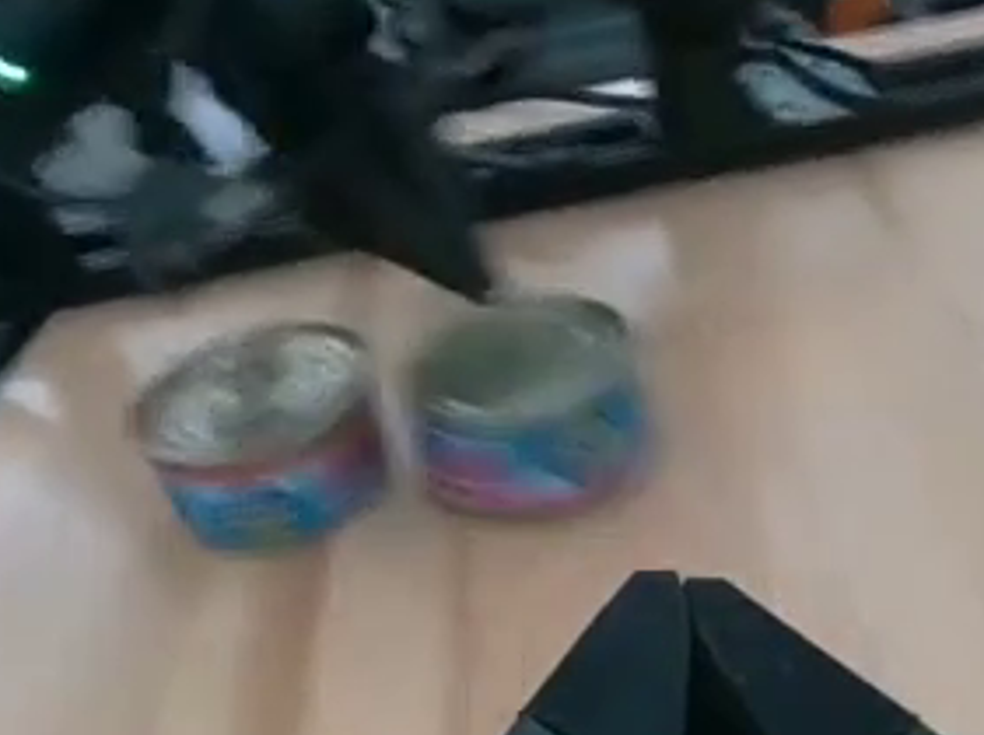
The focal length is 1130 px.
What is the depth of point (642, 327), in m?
0.475
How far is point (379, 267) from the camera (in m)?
0.575
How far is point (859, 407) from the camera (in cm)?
39.8
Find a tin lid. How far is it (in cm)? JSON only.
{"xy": [253, 397], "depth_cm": 39.1}
